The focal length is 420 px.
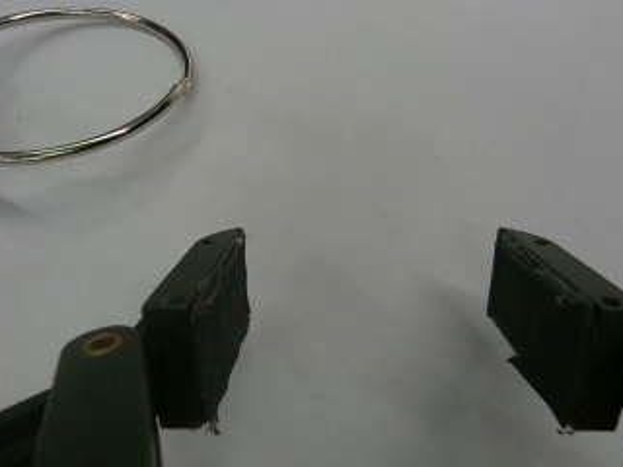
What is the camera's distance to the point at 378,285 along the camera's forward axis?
12.1 centimetres

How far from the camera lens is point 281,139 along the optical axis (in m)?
0.147

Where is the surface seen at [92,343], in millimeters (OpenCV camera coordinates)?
(-33, 17, 66)

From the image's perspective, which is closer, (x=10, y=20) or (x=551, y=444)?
(x=551, y=444)

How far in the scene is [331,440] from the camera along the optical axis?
10.3 centimetres

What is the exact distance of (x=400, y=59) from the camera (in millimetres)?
163

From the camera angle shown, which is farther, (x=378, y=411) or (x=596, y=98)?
(x=596, y=98)

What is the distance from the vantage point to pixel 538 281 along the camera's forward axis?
76 millimetres

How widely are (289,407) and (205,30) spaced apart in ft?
0.488

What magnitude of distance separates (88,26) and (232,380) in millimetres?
158

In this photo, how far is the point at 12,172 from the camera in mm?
144

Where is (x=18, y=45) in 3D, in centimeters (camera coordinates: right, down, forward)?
(-11.7, -7.5, 17.3)

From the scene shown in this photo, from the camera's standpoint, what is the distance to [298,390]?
0.356 ft

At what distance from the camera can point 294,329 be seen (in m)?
0.116

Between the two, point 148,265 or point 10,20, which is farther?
point 10,20

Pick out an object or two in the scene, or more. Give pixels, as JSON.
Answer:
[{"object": "key ring", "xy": [67, 88]}]

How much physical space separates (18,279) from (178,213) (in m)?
0.048

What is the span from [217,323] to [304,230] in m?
0.059
